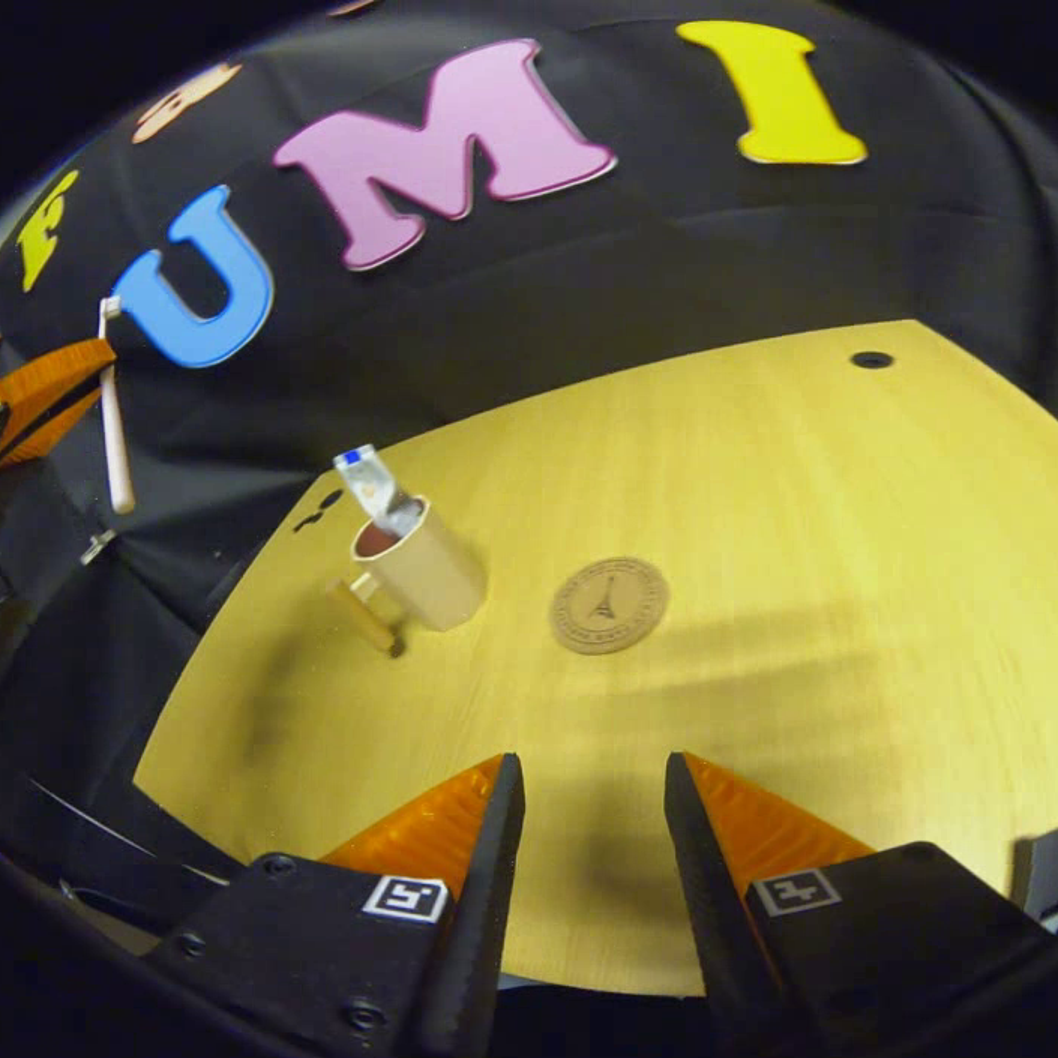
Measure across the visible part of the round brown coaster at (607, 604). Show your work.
Physical size ≈ 9.1 cm
Opposite edges: (553, 624), (667, 586)
Size in pixels = √((667 - 553)² + (624 - 586)²) = 120 px
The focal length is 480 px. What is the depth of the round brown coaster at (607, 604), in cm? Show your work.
Distance = focal length × physical size / size in pixels = 480 × 9.1 / 120 = 36.4 cm
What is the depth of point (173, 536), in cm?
77.7
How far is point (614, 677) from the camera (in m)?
0.30
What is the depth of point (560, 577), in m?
0.40
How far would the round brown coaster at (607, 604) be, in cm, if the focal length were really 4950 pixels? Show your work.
Distance = focal length × physical size / size in pixels = 4950 × 9.1 / 120 = 375.4 cm
